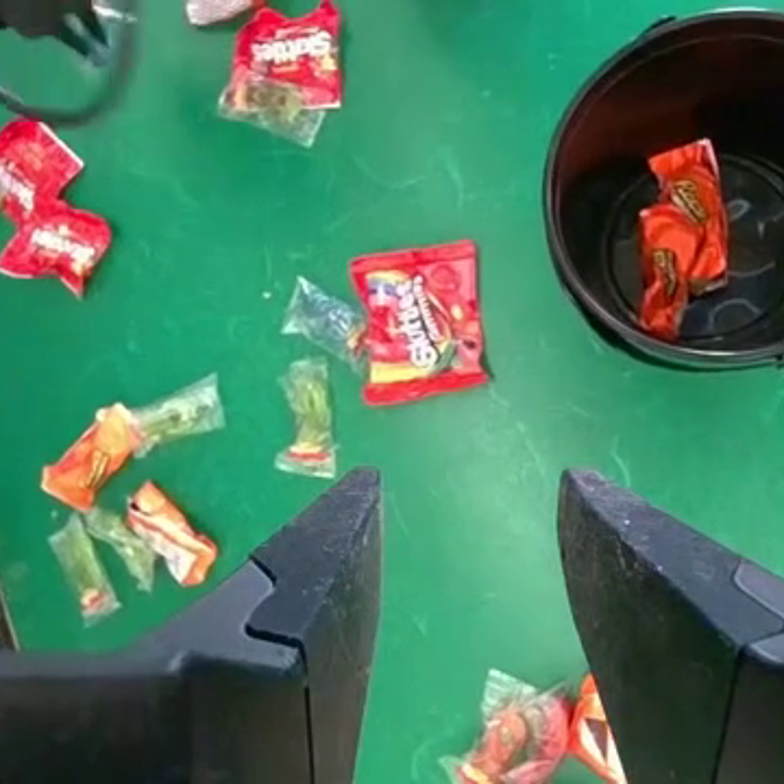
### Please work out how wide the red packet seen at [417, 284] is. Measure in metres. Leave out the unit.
0.070

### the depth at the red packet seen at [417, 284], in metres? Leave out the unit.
0.437

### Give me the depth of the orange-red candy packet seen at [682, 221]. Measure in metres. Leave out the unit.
0.371

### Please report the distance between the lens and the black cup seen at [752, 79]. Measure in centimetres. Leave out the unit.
32.5

